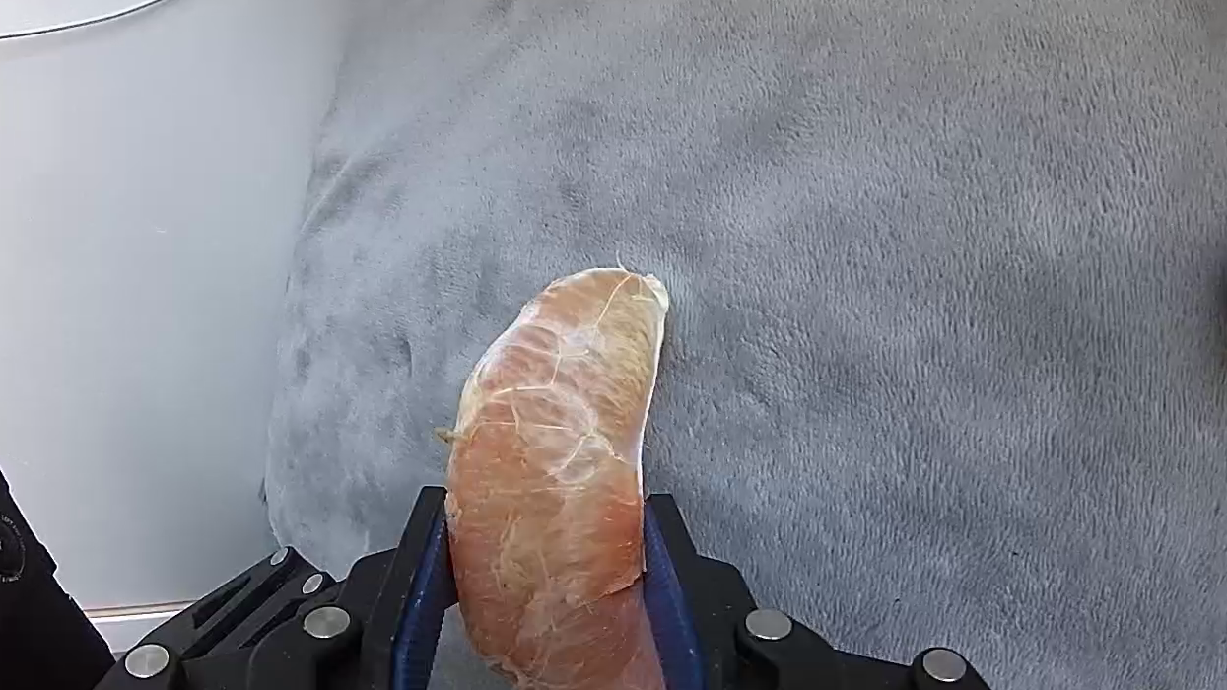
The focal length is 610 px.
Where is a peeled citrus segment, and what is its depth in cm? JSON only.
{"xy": [543, 468], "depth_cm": 10.6}
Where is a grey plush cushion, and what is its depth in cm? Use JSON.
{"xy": [931, 49], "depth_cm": 9.6}
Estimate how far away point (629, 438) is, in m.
0.11
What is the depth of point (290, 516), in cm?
31.9
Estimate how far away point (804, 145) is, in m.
0.12
